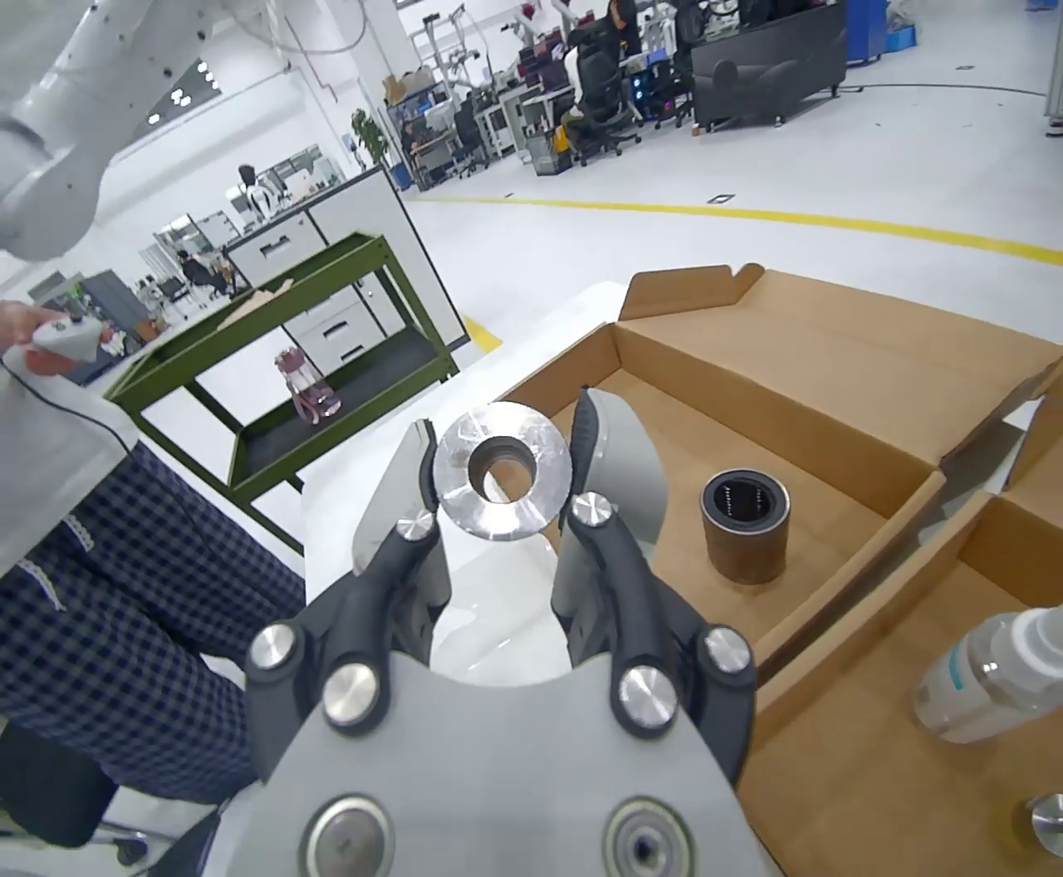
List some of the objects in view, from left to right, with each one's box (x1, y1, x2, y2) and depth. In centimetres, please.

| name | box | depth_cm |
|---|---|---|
| green utility cart | [108, 234, 458, 552] | 112.1 |
| white drawer cabinet | [228, 213, 326, 288] | 157.8 |
| pink transparent bottle | [275, 347, 341, 424] | 115.3 |
| white drawer cabinet | [285, 287, 361, 336] | 183.7 |
| white drawer cabinet | [292, 301, 385, 375] | 190.3 |
| green potted plant | [351, 109, 389, 165] | 544.8 |
| cardboard box | [383, 75, 406, 106] | 506.0 |
| black office chair | [454, 96, 489, 177] | 551.2 |
| cardboard box | [506, 265, 1061, 664] | 27.4 |
| black office chair | [577, 39, 641, 166] | 356.3 |
| black office chair | [669, 0, 708, 129] | 299.3 |
| black sofa | [692, 0, 847, 130] | 250.5 |
| dark cylindrical bearing | [700, 469, 791, 585] | 26.6 |

